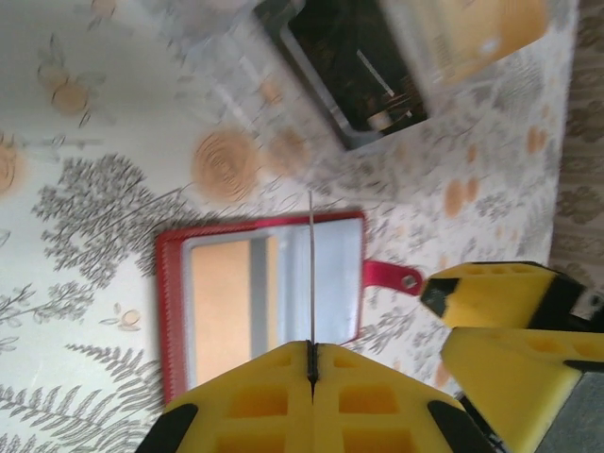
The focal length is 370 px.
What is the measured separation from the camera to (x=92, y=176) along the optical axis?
0.160 meters

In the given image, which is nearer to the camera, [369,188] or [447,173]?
[369,188]

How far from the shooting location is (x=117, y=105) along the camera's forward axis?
0.162 metres

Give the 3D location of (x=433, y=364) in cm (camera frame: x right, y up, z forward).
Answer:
(14.1, -15.2, 40.3)

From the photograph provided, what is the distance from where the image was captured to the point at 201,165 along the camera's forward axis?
0.192 metres

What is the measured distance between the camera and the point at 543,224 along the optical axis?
58.4 centimetres

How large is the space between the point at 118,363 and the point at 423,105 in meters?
0.202

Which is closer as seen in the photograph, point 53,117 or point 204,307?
point 53,117

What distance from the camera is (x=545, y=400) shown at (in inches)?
4.20

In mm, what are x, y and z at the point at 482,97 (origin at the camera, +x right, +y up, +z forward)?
(187, 137, 385)

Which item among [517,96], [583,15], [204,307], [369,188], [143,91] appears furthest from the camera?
[583,15]

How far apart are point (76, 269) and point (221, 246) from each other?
0.222 ft

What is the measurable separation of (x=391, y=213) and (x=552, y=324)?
147 millimetres

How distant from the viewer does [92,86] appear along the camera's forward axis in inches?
6.09

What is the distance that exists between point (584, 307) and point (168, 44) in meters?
0.243

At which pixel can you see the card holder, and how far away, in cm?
(171, 321), 18.7 cm

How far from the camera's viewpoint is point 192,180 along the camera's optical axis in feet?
0.624

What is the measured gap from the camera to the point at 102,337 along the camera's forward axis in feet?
0.566
